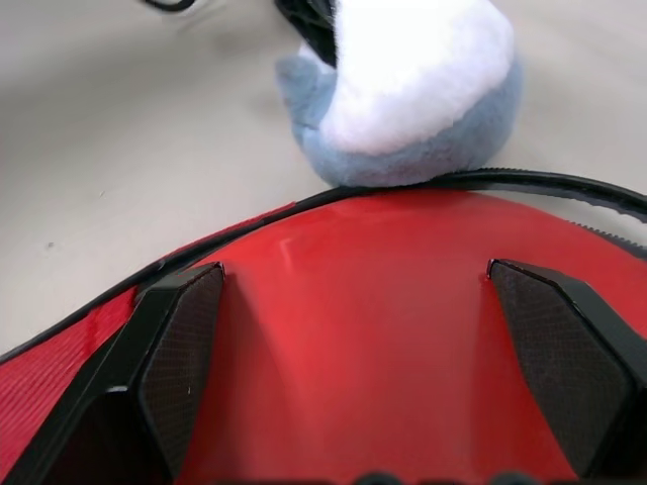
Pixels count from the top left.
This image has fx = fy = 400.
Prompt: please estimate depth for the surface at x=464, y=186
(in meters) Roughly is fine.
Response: The surface at x=464, y=186 sits about 0.13 m away.

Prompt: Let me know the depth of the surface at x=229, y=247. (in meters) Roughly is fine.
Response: The camera is 0.11 m from the surface at x=229, y=247.

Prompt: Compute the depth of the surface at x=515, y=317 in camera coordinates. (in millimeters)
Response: 91 mm or so.

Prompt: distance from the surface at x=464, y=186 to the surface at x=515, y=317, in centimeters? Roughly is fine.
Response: ~5 cm

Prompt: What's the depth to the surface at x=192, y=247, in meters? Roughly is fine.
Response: Estimated at 0.13 m.

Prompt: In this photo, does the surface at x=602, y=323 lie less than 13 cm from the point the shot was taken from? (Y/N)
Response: Y

